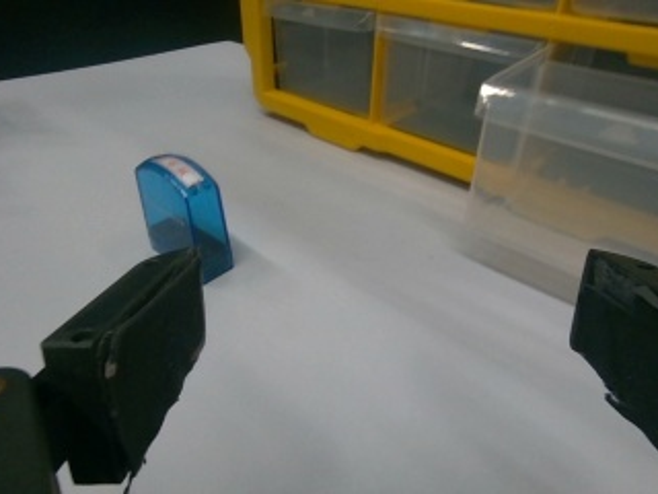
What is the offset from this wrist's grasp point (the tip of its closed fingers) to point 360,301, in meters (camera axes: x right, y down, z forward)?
(0.004, 0.021, 0.116)

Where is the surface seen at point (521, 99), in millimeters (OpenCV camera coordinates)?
(79, -61, 181)

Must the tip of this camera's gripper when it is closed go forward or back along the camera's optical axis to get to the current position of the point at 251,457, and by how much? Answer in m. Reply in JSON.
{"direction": "forward", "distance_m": 0.051}

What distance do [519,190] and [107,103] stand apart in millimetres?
420

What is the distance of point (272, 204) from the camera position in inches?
11.99

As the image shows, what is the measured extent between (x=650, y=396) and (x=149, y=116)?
452mm

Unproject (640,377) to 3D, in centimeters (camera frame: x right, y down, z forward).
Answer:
(5.3, 2.2, 7.4)

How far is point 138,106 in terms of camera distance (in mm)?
457

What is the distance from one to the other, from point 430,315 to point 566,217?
7.7 centimetres

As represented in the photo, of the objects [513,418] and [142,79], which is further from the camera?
[142,79]

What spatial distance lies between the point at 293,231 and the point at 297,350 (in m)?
0.10

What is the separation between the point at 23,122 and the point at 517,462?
473 millimetres

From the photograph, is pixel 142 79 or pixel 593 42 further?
pixel 142 79

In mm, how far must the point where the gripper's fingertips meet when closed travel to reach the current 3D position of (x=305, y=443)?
89

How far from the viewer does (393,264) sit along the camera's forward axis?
0.25 m

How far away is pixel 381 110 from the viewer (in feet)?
1.16

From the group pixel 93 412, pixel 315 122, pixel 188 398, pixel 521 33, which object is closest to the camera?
pixel 93 412

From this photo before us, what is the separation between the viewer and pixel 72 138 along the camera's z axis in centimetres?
38.9

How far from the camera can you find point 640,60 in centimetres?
22.3

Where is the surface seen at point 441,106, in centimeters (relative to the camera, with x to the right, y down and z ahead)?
(8.0, -10.1, 31.7)

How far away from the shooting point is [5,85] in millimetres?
501

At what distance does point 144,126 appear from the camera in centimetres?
41.2

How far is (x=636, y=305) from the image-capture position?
74mm

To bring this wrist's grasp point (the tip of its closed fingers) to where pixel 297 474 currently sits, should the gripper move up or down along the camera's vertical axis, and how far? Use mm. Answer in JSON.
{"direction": "down", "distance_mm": 74}

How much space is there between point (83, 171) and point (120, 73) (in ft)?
0.88

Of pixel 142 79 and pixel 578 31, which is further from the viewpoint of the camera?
pixel 142 79

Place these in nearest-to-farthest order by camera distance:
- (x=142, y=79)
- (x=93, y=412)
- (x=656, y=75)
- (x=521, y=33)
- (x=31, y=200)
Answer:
(x=93, y=412) < (x=656, y=75) < (x=521, y=33) < (x=31, y=200) < (x=142, y=79)
